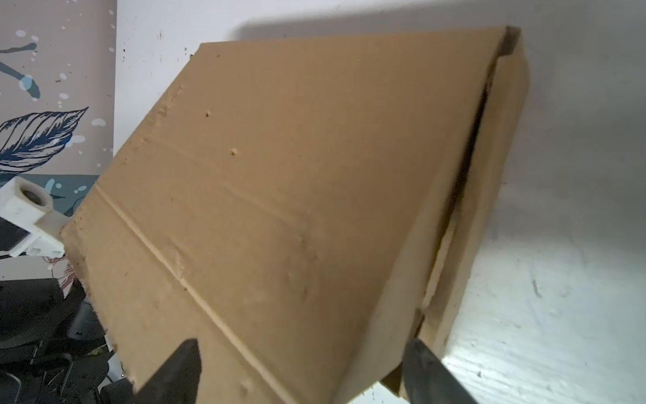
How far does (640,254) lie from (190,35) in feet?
1.55

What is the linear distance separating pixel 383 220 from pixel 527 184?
10.0 centimetres

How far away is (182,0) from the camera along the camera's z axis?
1.315ft

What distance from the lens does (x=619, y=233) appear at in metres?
0.14

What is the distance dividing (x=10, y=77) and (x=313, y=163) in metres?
0.73

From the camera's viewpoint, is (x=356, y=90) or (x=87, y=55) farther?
(x=87, y=55)

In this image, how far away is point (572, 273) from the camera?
0.15 meters

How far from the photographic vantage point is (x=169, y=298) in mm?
148

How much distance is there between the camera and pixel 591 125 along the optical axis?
0.15 meters

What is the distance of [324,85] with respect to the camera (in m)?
0.15

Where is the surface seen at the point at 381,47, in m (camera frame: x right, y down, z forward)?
(0.029, -0.073, 0.147)

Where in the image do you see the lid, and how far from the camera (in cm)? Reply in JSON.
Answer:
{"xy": [293, 177], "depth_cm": 14.0}

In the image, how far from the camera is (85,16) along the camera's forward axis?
0.59 meters

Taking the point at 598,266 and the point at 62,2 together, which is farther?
the point at 62,2

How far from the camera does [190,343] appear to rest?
0.292 ft

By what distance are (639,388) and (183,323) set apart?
0.21 meters

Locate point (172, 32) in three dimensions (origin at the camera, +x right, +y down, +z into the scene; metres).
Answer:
(-0.232, -0.242, 0.422)
